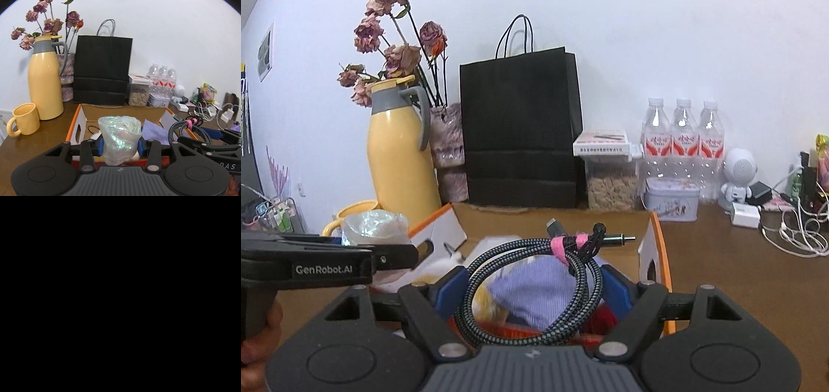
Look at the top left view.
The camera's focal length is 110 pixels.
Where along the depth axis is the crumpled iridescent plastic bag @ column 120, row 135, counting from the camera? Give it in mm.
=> Around 118 millimeters
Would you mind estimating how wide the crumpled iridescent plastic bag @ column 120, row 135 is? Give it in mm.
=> Around 40 millimeters
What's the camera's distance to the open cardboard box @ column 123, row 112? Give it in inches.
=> Around 15.8 inches
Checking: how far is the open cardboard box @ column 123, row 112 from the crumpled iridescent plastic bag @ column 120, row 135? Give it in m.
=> Around 0.283 meters
